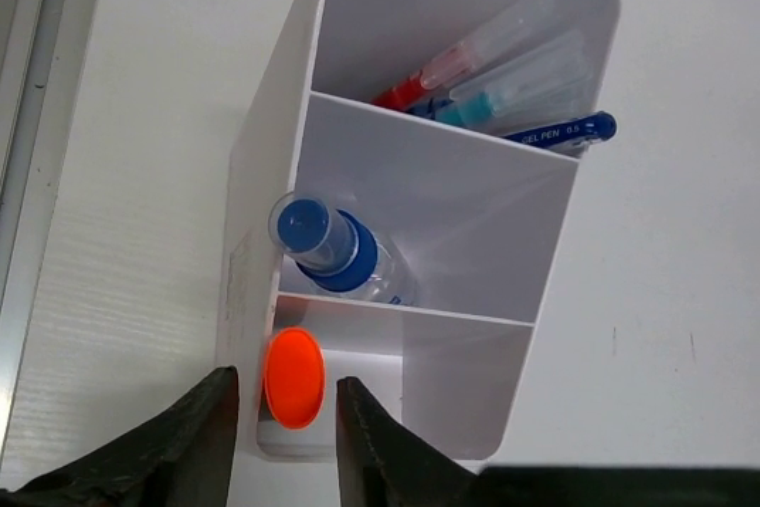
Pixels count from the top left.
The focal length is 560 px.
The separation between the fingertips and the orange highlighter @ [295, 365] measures 0.5 inches.
